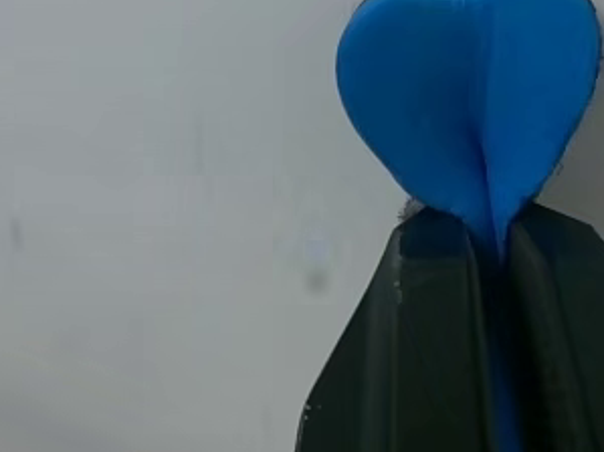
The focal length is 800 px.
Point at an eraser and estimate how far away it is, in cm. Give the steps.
Location: (467, 91)
Edges: (356, 14), (567, 141)
Size in the image = √((567 − 356)² + (141 − 14)²) = 246 px
Physical size ≈ 2.8 cm
Depth = focal length × physical size ÷ size in the image = 800 × 2.8 ÷ 246 = 9.1 cm
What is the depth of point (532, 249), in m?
0.083
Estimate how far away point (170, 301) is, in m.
0.136
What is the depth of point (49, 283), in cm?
14.2
